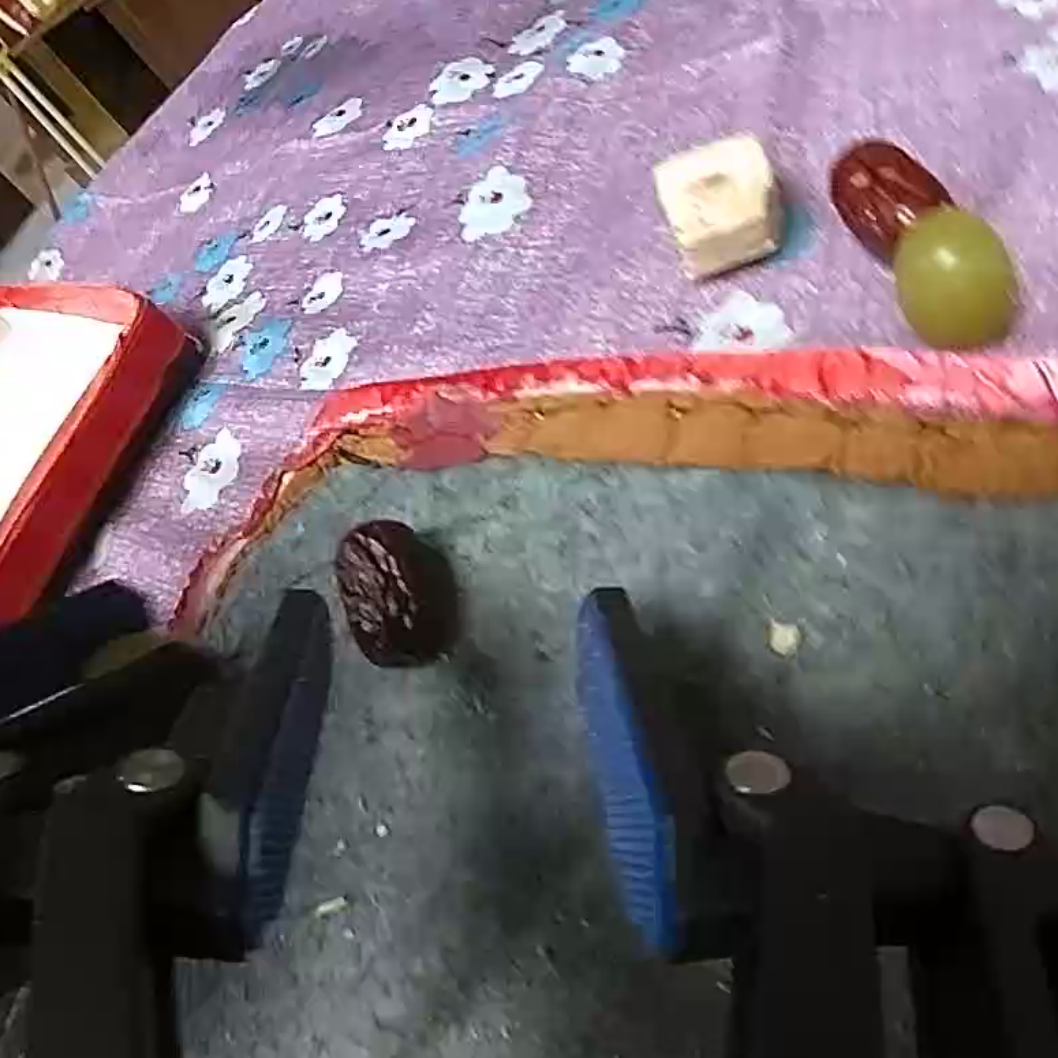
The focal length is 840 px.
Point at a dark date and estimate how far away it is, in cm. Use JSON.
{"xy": [393, 591], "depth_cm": 14.5}
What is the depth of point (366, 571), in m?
0.149
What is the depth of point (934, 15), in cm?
18.3
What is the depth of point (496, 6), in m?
0.319
